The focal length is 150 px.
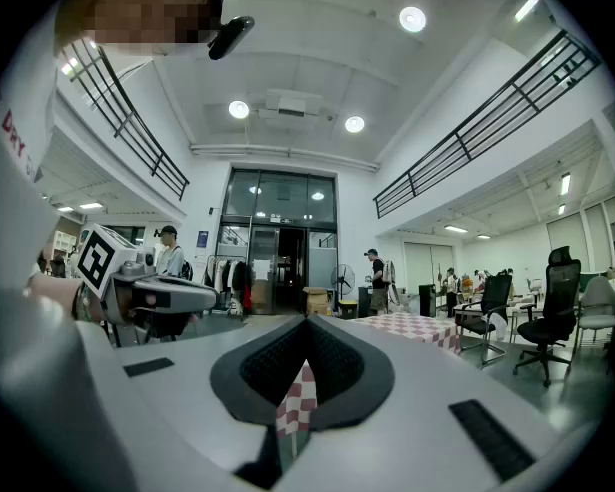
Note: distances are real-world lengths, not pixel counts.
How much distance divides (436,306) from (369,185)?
508.5cm

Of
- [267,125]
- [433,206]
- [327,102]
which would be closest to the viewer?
[433,206]

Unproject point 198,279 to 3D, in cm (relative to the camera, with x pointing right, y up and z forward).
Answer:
(-283.3, -88.7, 341.8)

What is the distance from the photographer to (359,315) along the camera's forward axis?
12.048ft

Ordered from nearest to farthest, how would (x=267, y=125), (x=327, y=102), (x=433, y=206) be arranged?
(x=433, y=206)
(x=327, y=102)
(x=267, y=125)

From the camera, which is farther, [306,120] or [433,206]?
[306,120]

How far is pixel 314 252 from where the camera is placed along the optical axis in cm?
448.2

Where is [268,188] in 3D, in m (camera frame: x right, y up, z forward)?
(-1.274, 1.872, 4.665)

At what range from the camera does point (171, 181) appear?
9.981 feet

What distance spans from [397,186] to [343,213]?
178.0 centimetres

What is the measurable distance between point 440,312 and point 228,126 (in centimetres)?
950.4

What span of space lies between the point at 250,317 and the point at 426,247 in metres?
6.631

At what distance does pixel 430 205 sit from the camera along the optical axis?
8.297ft

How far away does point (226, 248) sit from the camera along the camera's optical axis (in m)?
4.045

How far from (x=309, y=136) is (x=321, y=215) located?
271.0 centimetres

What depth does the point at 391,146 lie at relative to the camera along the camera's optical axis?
3.874m

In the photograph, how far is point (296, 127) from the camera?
147.16 inches

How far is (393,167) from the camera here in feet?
12.851

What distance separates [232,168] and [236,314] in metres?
4.471

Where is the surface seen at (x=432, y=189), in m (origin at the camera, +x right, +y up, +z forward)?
(2.545, 1.135, 2.447)

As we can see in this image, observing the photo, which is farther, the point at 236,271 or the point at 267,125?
the point at 267,125

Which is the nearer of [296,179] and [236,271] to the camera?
[236,271]

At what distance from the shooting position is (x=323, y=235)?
15.322 ft
